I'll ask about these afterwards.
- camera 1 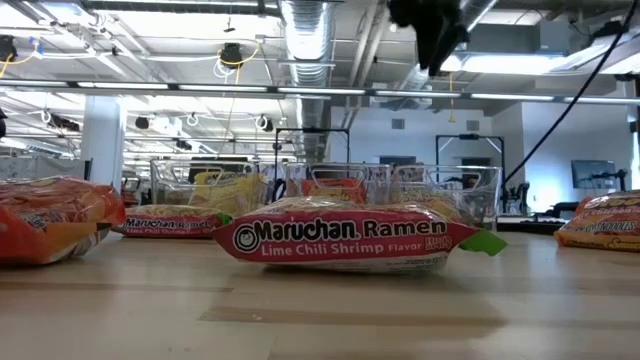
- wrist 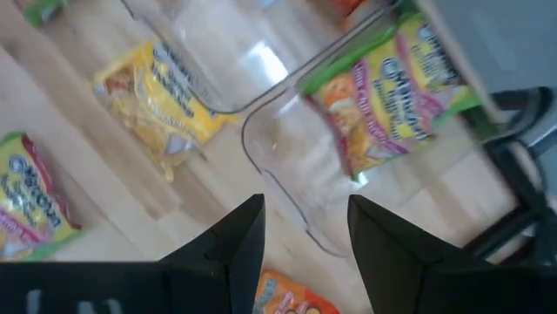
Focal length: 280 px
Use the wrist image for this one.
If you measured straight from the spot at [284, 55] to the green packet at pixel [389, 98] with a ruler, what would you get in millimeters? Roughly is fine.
139 millimetres
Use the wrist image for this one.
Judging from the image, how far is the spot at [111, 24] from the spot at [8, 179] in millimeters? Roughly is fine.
212 millimetres
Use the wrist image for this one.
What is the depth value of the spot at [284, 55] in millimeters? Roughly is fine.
352 millimetres
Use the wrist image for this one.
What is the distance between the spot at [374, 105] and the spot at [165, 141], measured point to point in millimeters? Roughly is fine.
240 millimetres
